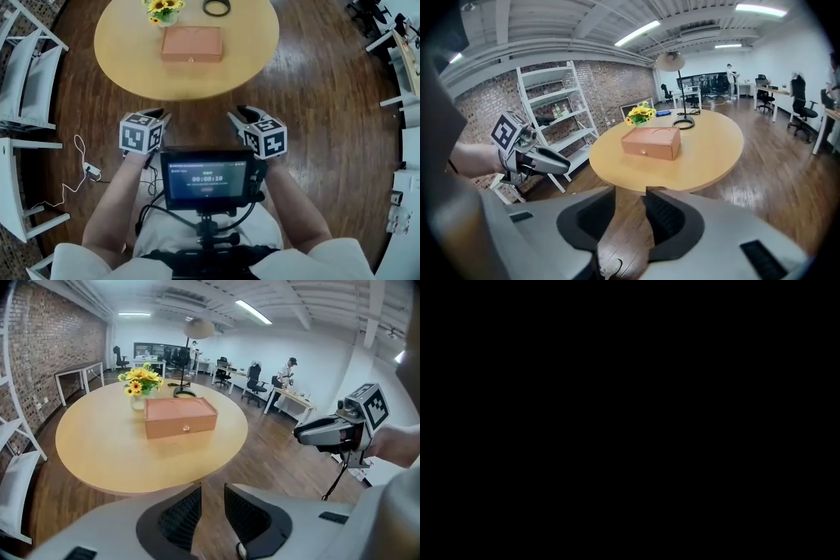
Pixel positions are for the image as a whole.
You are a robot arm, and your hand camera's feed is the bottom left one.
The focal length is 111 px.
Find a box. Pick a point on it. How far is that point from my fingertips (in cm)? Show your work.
Where the fingertips would meet: at (222, 475), depth ≈ 11.0 cm
Box: at (179, 417), depth ≈ 32.8 cm
Forward = object depth − fingertip depth = 32.8 − 11.0 = 21.8 cm
Right of the fingertips ≈ -11.5 cm
Down from the fingertips ≈ -7.4 cm
Distance = √(forward² + right² + down²) = √(21.8² + (-11.5)² + (-7.4)²) = 25.7 cm
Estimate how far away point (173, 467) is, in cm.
26.0
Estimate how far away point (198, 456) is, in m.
0.307
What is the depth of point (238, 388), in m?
4.625
